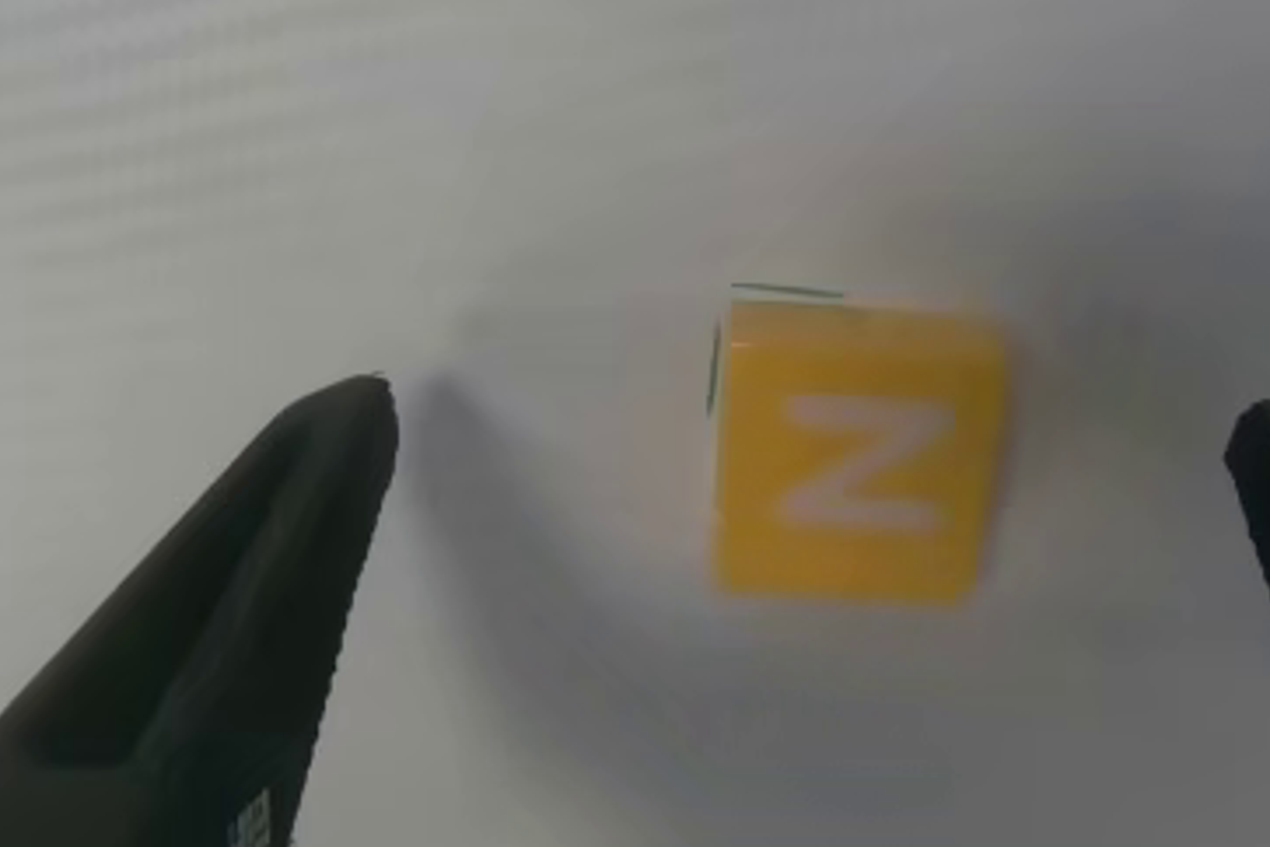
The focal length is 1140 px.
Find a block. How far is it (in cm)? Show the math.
Location: (858, 390)
Opposite edges: (845, 596), (867, 310)
Size in pixels = √((867 - 845)² + (596 - 310)²) = 287 px
Real size ≈ 3.1 cm
Distance from the camera = focal length × real size / size in pixels = 1140 × 3.1 / 287 = 12.3 cm
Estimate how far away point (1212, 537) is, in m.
0.139
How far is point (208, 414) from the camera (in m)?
0.136
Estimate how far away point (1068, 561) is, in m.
0.141
